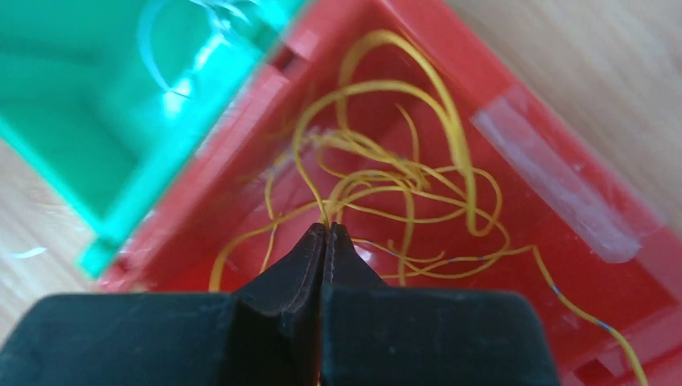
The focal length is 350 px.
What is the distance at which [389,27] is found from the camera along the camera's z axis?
0.271 ft

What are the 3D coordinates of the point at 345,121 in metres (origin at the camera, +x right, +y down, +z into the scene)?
(0.003, -0.029, 0.144)

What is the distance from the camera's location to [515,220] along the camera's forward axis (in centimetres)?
15.2

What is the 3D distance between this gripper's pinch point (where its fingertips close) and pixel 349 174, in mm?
33

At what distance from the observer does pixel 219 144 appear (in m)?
0.096

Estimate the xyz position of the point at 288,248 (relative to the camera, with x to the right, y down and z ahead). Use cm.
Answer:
(-2.6, 3.1, 18.6)

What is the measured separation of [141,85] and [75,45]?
32 millimetres

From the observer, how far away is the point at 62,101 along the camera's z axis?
0.187 metres

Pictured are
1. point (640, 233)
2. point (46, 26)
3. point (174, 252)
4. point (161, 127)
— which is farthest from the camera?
point (161, 127)

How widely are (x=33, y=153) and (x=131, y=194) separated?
0.322 feet

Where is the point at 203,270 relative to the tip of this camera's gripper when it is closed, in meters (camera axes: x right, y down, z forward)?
(-0.060, 0.021, 0.021)

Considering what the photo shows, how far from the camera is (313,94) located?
0.342 ft

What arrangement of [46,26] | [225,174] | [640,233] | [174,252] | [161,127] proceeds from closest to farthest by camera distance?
[640,233], [225,174], [174,252], [46,26], [161,127]

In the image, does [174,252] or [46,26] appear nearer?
[174,252]

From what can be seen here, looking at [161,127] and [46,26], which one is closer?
[46,26]

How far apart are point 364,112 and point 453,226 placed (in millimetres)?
67

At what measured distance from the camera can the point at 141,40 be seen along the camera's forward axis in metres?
0.176

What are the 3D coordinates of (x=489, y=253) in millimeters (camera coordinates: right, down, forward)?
(70, 29, 158)

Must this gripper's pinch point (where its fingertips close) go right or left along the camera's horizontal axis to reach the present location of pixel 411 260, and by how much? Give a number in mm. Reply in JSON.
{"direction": "right", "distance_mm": 42}

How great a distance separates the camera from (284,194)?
0.177 meters

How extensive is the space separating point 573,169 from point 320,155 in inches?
4.37

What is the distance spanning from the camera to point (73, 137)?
18.2 cm

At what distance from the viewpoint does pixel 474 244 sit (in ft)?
0.523

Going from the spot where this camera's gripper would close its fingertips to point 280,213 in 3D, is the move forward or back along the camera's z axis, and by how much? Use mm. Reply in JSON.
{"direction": "forward", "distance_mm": 31}

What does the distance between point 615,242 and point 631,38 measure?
0.104 meters

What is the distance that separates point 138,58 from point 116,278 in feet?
0.401

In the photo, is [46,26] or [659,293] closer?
[659,293]
